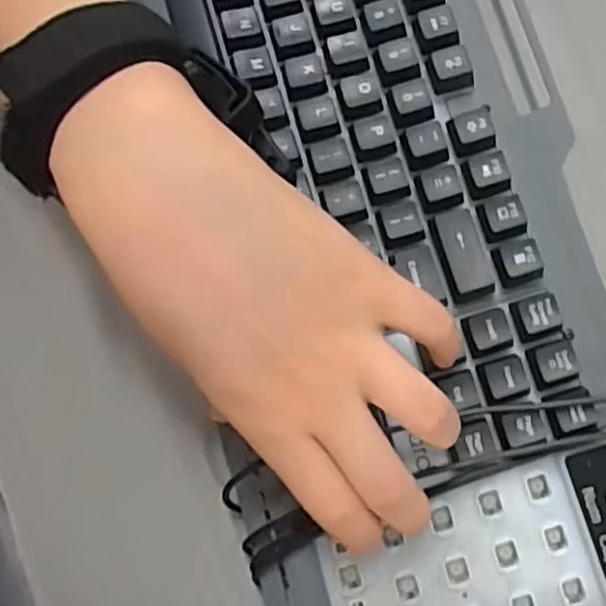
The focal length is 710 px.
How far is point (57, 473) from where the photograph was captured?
0.303 meters

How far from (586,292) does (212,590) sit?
184 millimetres

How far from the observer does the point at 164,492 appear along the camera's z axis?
0.292 metres

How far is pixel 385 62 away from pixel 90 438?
194 mm

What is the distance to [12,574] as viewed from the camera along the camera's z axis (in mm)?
334

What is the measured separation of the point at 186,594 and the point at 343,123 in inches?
7.62

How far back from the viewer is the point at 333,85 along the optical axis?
29.2 cm

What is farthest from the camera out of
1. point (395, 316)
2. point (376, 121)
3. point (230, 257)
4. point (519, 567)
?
point (376, 121)

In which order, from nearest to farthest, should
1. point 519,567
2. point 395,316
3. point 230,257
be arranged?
point 230,257 → point 395,316 → point 519,567

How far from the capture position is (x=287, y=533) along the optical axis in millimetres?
266

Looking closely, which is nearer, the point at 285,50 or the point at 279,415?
the point at 279,415

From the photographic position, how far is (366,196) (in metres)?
0.281

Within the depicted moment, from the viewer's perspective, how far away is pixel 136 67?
0.204 metres

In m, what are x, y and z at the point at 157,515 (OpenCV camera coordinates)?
(-0.055, 0.084, 0.291)

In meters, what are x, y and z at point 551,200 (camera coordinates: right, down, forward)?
(0.102, -0.042, 0.278)

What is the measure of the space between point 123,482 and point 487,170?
0.625ft

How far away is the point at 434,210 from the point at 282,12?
106 millimetres

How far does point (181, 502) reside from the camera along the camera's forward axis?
28.9 cm

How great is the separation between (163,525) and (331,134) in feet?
0.551

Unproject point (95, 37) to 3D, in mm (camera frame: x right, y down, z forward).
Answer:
(-55, -73, 204)

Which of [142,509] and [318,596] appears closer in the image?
[318,596]

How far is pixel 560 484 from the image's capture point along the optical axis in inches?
9.90

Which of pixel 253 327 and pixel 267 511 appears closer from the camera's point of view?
pixel 253 327
